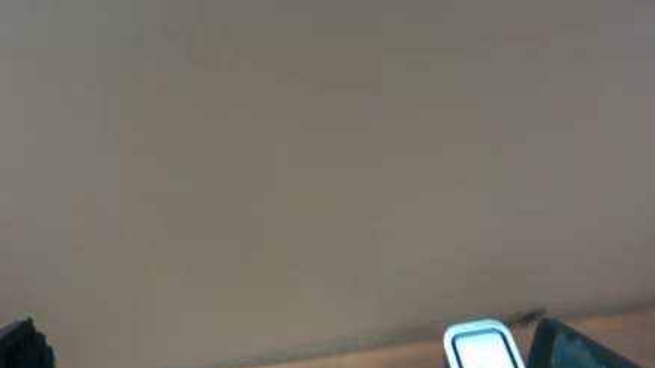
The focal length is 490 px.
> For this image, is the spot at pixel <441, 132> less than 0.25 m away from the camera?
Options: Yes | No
No
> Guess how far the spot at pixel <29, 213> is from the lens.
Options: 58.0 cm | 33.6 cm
58.0 cm
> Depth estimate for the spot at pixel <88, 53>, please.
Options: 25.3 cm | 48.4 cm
48.4 cm
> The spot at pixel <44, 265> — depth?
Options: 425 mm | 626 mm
626 mm
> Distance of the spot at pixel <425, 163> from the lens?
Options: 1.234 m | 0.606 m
0.606 m
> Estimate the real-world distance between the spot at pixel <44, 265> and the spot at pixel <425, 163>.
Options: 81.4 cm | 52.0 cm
52.0 cm
